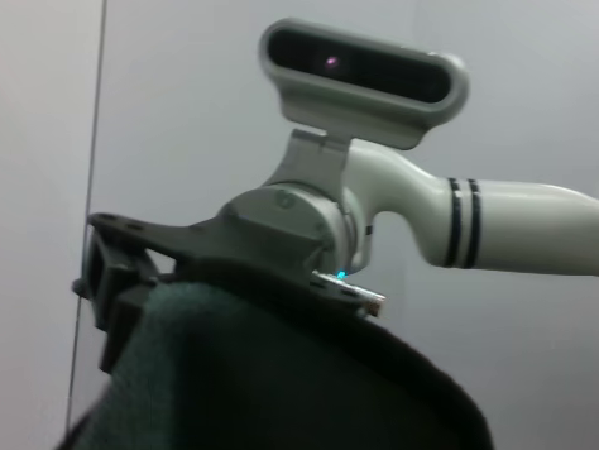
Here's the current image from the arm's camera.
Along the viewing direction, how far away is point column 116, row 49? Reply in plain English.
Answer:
The estimated depth of point column 116, row 49 from the camera is 90.6 cm.
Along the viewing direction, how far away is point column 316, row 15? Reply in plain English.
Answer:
The estimated depth of point column 316, row 15 from the camera is 93.2 cm.
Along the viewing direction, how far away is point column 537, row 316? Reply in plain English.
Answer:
The estimated depth of point column 537, row 316 from the camera is 121.8 cm.
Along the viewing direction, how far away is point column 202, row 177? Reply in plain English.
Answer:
The estimated depth of point column 202, row 177 from the camera is 90.3 cm.
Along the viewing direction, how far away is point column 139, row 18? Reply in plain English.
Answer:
The estimated depth of point column 139, row 18 from the camera is 91.2 cm.
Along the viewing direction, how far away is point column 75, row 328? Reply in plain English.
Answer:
The estimated depth of point column 75, row 328 from the camera is 86.0 cm.
